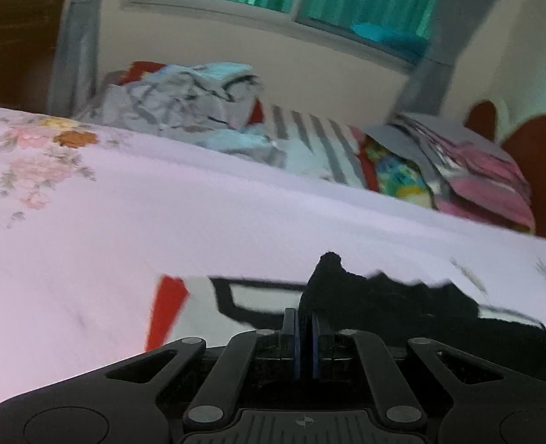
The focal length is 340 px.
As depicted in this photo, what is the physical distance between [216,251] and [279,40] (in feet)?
5.107

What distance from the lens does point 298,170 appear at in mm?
1067

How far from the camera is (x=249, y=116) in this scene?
1.261 m

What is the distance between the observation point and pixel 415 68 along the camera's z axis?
1.644 m

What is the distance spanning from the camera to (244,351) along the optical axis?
0.089 metres

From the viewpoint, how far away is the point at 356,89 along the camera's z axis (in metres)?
1.681

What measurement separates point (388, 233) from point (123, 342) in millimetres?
313

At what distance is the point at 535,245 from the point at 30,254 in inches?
29.47

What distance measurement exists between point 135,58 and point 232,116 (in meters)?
0.768

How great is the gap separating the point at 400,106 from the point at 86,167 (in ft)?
5.762

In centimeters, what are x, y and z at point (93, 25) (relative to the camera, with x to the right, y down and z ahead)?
(-92.0, -97.6, 130.4)

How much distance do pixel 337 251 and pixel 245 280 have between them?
0.363ft

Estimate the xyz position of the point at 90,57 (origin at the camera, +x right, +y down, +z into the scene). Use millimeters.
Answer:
(-947, -837, 1388)

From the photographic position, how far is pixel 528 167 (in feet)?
3.956

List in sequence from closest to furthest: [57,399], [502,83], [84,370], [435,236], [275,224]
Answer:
[57,399], [84,370], [275,224], [435,236], [502,83]

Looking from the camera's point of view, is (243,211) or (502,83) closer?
(243,211)

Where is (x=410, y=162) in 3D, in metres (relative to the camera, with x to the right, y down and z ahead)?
(0.487, -0.219, 1.121)

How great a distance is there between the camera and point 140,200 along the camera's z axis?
0.312m

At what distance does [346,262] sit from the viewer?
323 mm

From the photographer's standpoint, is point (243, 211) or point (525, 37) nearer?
point (243, 211)

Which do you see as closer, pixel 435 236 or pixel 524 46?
pixel 435 236

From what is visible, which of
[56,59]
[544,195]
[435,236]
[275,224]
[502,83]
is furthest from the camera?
[502,83]

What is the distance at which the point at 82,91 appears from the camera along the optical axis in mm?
1425
